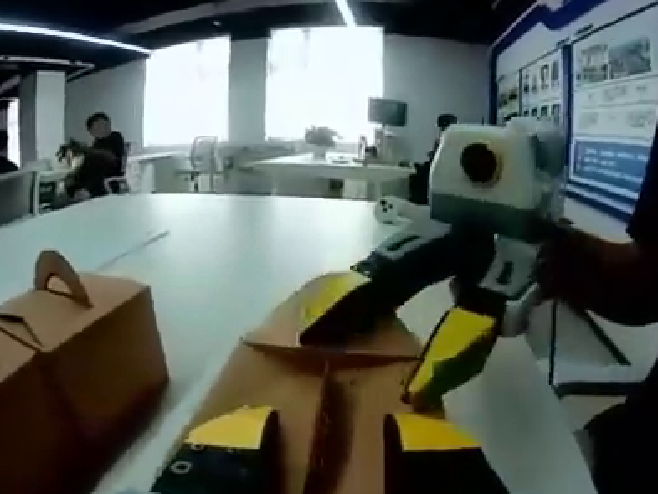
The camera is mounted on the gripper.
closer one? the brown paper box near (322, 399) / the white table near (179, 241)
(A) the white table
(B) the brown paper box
B
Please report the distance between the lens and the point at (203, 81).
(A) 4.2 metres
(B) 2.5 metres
A
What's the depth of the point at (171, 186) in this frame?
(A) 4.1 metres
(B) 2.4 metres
A
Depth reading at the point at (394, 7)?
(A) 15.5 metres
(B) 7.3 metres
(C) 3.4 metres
C
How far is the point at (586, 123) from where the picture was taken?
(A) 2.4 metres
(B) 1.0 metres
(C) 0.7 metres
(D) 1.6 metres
D
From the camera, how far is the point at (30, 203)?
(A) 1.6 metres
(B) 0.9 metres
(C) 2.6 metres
A
